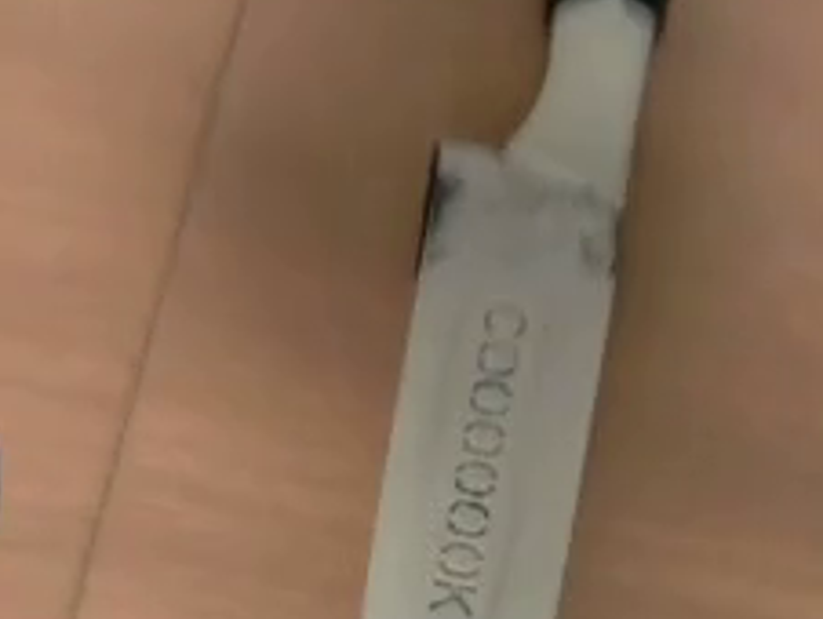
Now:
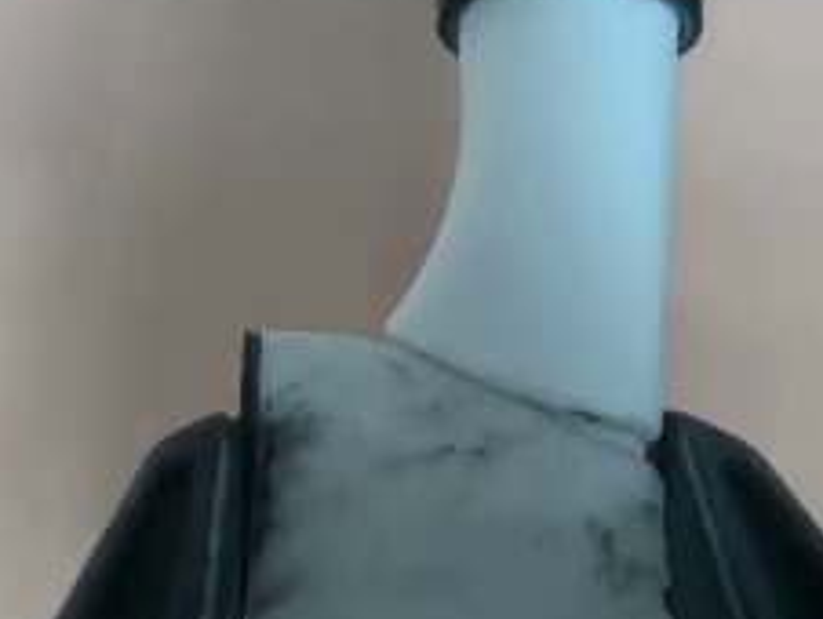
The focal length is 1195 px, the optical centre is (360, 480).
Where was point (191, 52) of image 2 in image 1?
out of view
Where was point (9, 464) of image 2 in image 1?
[177, 80]
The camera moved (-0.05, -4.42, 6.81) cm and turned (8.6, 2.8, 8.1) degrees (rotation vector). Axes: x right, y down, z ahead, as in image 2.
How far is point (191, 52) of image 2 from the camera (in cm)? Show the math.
Same point in image 1: out of view, so can't triangulate
Depth by eye ≈ 27.3 cm
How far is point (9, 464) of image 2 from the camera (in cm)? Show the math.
Same point in image 1: (177, 80)
Lens distortion: small
With the camera's turn undone = (177, 80) rotated by (-8.6, -2.8, -8.1) degrees = (84, 301)
Disparity in y = 301 - 464 = -163 px
Pixels from centre = 301 - 480 = -179 px
Depth = (focal length * move down - pixels from centre * move ahead) / disparity = (1195 * (-4.42) - (-179) * 6.81) / (-163) = (-5281.9 - (-1218.99)) / (-163) = -4062.91 / (-163) = 24.9 cm
